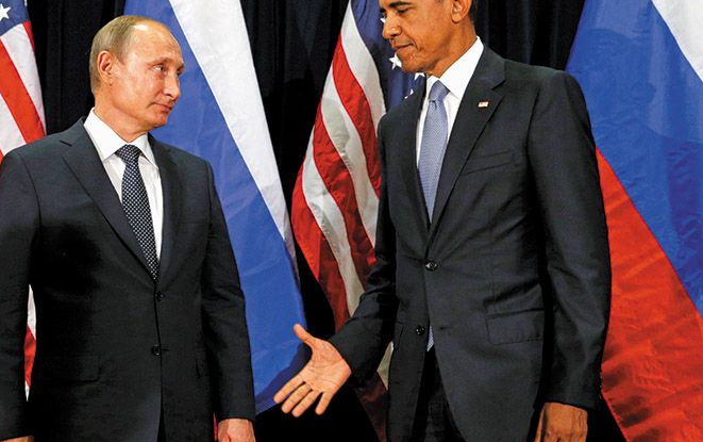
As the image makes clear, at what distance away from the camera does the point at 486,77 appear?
2114 millimetres

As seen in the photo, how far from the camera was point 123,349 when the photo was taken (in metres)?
1.99

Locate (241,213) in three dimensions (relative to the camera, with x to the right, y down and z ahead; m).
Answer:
(-0.33, -0.02, 2.88)

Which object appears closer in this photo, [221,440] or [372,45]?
[221,440]

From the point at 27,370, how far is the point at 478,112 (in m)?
1.59

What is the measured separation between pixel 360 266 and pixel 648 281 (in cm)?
84

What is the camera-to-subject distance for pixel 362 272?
2.93m

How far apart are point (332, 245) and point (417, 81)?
558 mm

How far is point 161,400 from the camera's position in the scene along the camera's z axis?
78.6 inches

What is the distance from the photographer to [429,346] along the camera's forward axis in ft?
6.84

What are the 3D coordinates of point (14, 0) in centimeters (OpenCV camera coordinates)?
(-105, -69, 295)

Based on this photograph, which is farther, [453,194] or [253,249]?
[253,249]

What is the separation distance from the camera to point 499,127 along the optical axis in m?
2.06

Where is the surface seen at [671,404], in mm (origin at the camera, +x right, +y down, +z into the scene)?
(922, 527, 2832)

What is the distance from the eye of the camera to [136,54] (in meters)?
2.16

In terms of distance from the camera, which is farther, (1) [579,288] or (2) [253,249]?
(2) [253,249]

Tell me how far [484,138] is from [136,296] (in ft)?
2.65

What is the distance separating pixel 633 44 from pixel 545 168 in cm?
110

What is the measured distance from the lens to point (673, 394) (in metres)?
2.83

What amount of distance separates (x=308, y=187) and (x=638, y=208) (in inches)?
38.4

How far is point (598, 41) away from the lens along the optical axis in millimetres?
2938
